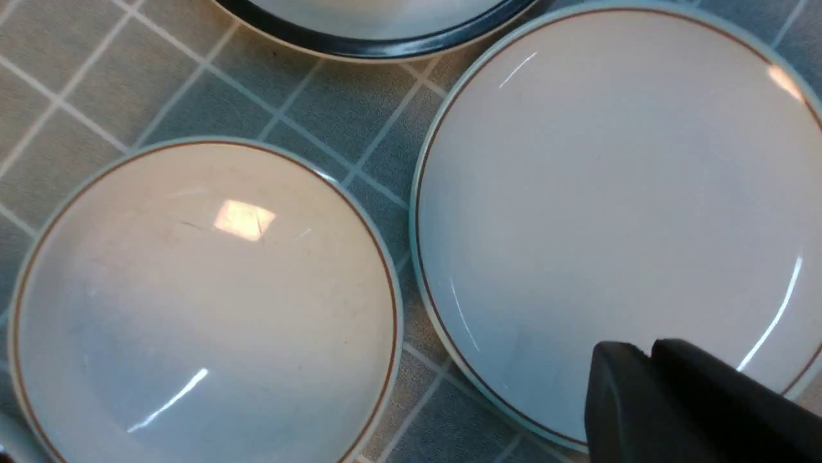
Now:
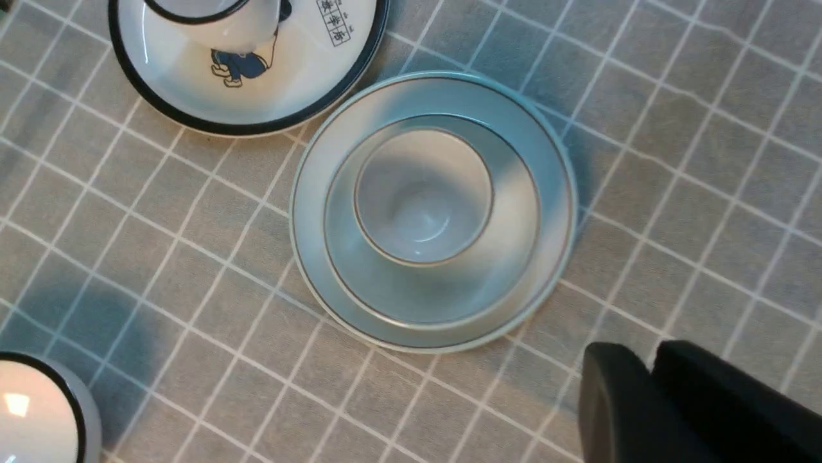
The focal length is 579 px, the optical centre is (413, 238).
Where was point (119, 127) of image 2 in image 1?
[126, 10]
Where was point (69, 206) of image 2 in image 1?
[24, 129]
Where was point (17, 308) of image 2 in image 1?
out of view
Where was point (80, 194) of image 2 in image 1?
[45, 112]
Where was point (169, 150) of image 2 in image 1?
[206, 59]
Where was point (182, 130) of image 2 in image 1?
[233, 28]
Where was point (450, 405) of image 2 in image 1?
out of view
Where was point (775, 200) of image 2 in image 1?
out of view
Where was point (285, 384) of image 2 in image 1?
out of view
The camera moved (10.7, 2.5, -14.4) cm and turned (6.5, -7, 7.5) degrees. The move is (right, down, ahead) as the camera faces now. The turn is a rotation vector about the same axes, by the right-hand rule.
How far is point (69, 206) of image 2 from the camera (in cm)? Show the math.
Match in image 1: (24, 129)
Lens distortion: small
With the camera's turn undone = (24, 129) rotated by (-6.5, 7, -7.5) degrees = (117, 244)
Parallax in x = 117 - 69 = 48 px
Pixels from centre = 117 - 413 = -296 px
Depth = (focal length * move right - pixels from centre * move ahead) / parallax = (579 * 10.7 - (-296) * (-14.4)) / 48 = (6195.3 - 4262.4) / 48 = 1932.9 / 48 = 40.3 cm
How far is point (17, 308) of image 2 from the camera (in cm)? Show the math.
Match in image 1: out of view, so can't triangulate
Depth by eye ≈ 39.8 cm
